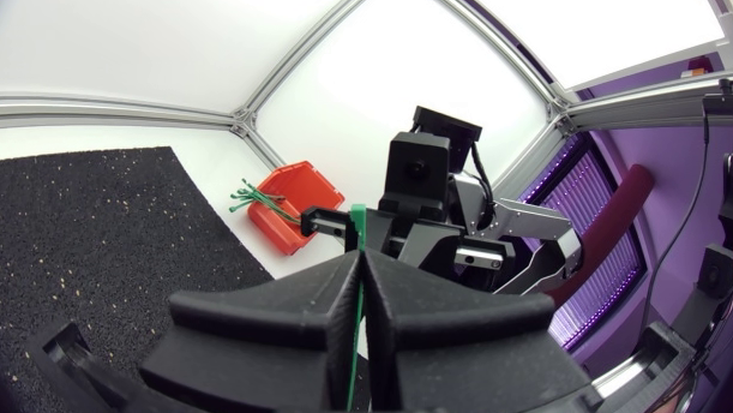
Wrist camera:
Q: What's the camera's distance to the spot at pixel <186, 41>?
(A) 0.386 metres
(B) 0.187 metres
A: A
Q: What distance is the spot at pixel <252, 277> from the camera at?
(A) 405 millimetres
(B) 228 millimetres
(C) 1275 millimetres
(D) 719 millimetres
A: A
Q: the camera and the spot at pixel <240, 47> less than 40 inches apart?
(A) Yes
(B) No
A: A
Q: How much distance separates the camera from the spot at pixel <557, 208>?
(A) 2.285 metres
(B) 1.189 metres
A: A
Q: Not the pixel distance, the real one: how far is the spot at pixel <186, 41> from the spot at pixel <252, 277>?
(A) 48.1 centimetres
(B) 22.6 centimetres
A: A
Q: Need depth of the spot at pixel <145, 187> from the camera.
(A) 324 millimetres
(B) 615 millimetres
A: A
